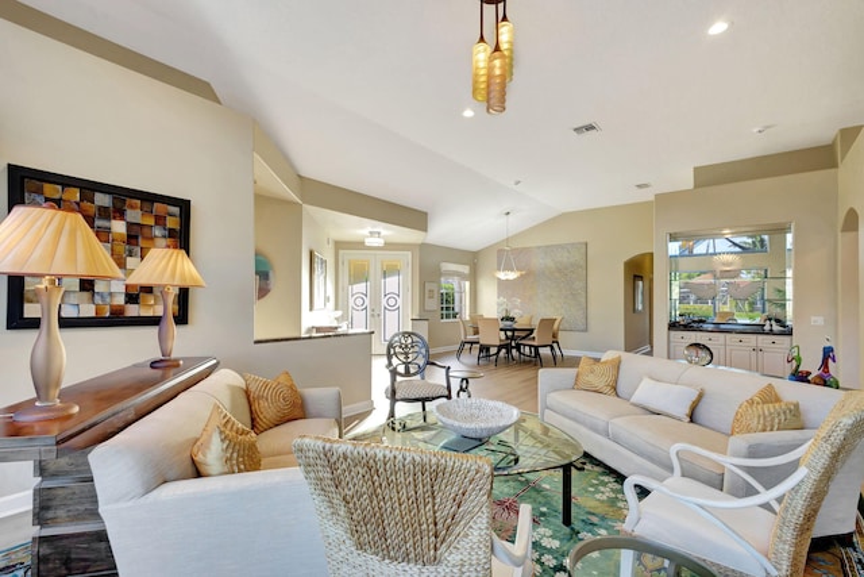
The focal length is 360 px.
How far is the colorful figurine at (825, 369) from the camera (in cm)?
233.6
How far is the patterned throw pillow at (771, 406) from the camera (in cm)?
194.4
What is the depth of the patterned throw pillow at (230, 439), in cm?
135.4
